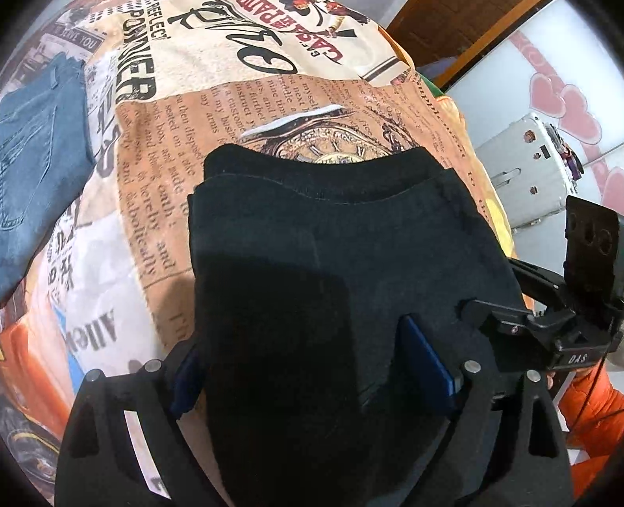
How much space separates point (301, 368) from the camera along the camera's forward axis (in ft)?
0.304

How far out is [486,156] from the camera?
27.91 inches

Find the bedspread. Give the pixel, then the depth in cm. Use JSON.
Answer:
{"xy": [163, 163], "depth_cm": 13.6}

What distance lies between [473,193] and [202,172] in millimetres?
338

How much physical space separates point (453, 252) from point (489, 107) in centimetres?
122.8

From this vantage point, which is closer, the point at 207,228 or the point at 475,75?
the point at 207,228

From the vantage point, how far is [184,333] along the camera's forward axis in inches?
4.30

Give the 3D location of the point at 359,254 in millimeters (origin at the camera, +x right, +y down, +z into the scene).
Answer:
(25, 0, 124)

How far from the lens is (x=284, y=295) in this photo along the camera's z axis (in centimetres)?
10.0

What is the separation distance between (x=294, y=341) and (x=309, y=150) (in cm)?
15.0

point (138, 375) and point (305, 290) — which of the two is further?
point (305, 290)

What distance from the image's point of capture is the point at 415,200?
0.146 meters

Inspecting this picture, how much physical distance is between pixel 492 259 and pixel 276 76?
0.253 m

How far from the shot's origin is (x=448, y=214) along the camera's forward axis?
152mm

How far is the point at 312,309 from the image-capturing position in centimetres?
10.3

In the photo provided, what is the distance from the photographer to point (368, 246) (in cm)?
12.8

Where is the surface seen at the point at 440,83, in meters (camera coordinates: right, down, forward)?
(0.668, -0.882, 0.893)

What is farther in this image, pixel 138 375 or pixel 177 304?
pixel 177 304
